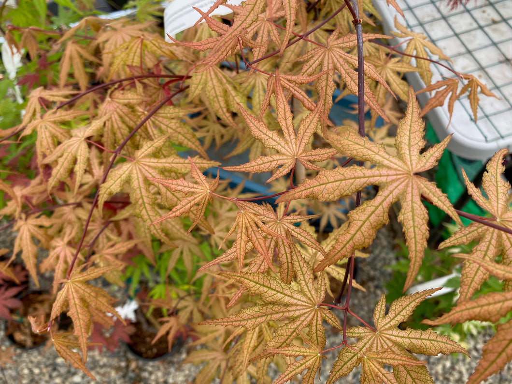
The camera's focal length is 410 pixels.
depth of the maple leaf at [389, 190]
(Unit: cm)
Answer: About 19.0 cm
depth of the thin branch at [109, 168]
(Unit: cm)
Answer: About 24.5 cm
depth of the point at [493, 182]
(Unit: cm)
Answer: About 20.7 cm
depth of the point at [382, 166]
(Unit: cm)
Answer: About 19.4 cm
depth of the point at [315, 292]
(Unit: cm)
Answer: About 20.8 cm
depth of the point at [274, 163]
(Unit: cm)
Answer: About 20.6 cm
